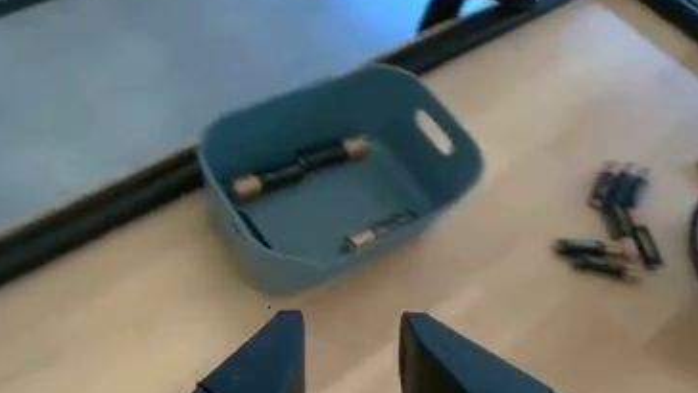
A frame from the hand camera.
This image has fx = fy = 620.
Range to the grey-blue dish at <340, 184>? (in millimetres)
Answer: Approx. 410 millimetres
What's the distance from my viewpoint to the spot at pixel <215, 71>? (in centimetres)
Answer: Approx. 160.8 centimetres
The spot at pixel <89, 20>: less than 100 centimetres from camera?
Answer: No
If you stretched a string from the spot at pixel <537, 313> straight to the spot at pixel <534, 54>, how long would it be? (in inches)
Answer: Approx. 9.6 inches
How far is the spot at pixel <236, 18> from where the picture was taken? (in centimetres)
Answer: Approx. 175.2 centimetres
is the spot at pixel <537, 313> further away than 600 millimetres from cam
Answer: No
